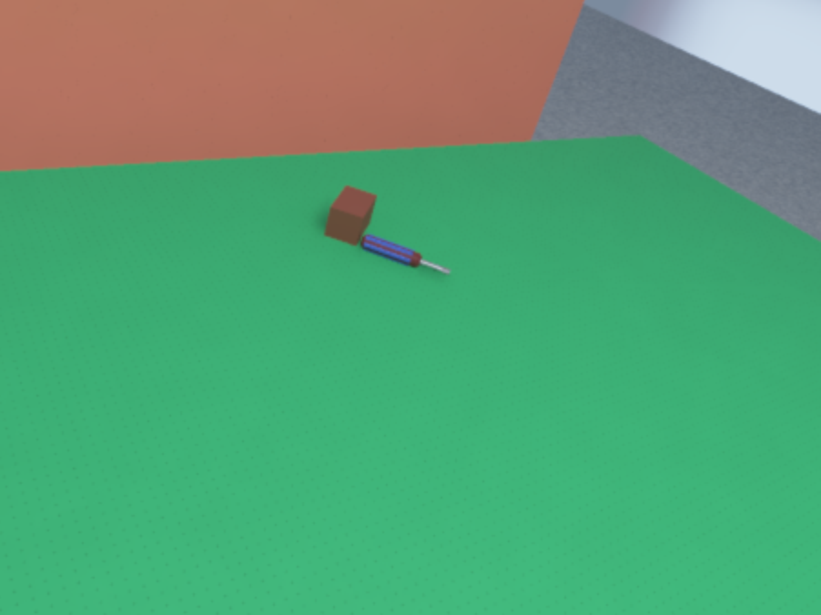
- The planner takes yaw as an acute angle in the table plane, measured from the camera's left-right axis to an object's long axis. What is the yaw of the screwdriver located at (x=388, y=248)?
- 15 deg
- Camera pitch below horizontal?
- 35 deg
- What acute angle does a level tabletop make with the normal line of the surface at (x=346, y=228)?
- 0 deg
